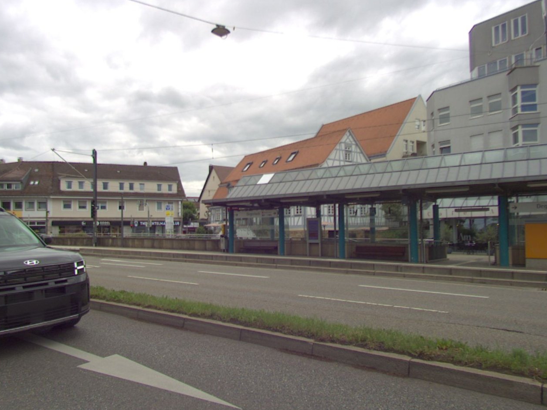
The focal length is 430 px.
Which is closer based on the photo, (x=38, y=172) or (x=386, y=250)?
(x=386, y=250)

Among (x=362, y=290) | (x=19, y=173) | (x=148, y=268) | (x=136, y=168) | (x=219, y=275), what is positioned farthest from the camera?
(x=136, y=168)

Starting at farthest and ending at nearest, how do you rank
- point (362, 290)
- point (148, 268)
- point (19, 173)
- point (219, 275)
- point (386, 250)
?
point (19, 173) > point (386, 250) > point (148, 268) > point (219, 275) > point (362, 290)

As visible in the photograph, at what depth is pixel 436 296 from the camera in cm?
1008

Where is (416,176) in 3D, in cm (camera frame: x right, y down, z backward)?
(678, -131, -2183)

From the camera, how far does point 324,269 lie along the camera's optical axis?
54.4 ft

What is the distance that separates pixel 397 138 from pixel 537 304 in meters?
44.7

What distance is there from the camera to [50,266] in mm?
5066

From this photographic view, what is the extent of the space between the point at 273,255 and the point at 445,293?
571 inches

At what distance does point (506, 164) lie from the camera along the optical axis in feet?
66.4

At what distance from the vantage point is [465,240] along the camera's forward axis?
39466 mm

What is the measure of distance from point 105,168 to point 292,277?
61.5 m

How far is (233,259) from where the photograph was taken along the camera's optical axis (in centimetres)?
2298

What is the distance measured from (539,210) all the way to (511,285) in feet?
21.4

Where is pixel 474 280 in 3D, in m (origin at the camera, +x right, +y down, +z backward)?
(6.03, 2.24, -13.87)

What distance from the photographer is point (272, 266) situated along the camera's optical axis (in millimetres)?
17625

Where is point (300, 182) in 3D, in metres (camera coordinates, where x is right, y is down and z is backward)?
(1.51, -1.28, -25.61)

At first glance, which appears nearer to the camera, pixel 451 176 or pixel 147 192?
pixel 451 176

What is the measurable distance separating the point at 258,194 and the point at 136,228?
4490 cm

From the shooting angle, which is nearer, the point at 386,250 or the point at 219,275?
the point at 219,275

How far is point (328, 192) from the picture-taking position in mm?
20941

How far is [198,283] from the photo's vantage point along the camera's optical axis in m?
11.7

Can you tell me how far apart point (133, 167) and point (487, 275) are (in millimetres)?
63101
